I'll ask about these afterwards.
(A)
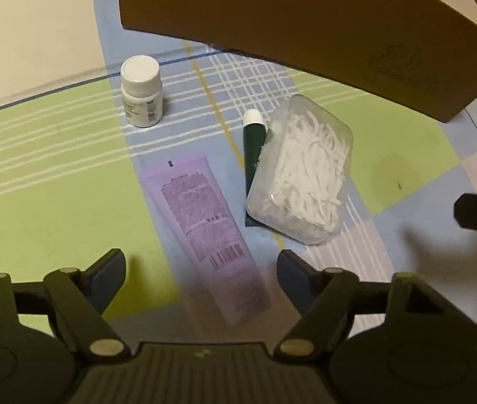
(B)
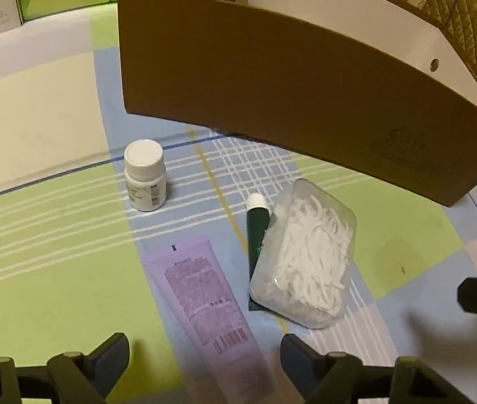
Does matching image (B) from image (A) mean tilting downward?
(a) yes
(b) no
b
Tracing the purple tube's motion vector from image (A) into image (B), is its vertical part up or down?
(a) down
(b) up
a
